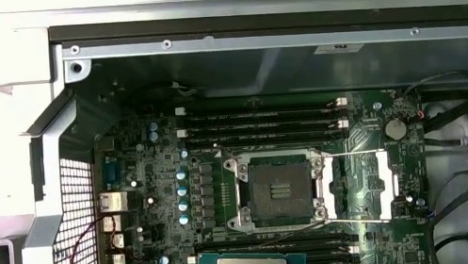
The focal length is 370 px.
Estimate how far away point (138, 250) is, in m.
0.346
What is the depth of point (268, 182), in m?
0.349
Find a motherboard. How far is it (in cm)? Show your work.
Pixel: (314, 177)
Edge pixels: (100, 232), (424, 222)
Apparent size = √((424 − 100)² + (232 − 222)²) = 324 px
Physical size ≈ 30.1 cm
Distance from the camera = focal length × physical size ÷ apparent size = 370 × 30.1 ÷ 324 = 34.4 cm
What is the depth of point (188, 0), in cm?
37.6
